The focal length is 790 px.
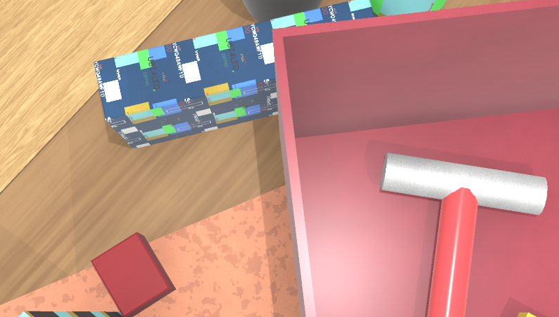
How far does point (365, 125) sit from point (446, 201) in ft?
0.254

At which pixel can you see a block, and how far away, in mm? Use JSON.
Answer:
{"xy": [133, 275], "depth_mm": 529}

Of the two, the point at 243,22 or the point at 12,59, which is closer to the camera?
the point at 243,22

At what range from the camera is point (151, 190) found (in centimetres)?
57.0

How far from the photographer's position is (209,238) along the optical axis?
56.2 centimetres

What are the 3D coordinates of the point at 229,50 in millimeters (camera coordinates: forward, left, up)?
(496, 32, 68)

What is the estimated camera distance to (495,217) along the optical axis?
560 millimetres

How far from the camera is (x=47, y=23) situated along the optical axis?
1491mm

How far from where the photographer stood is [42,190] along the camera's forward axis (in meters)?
0.572

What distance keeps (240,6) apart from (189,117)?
114mm

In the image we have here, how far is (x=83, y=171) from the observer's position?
0.574 meters

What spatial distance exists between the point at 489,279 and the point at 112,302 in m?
0.265

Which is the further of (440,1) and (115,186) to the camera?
(115,186)

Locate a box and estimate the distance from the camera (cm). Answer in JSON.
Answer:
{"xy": [202, 79], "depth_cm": 49.2}

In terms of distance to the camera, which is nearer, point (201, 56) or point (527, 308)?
point (201, 56)

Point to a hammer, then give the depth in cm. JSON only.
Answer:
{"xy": [459, 216], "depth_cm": 53.5}

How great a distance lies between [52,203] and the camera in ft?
1.869

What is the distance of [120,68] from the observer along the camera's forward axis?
1.623 feet

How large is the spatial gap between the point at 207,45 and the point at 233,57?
18 mm

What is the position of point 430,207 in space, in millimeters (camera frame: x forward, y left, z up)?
(562, -108, -35)
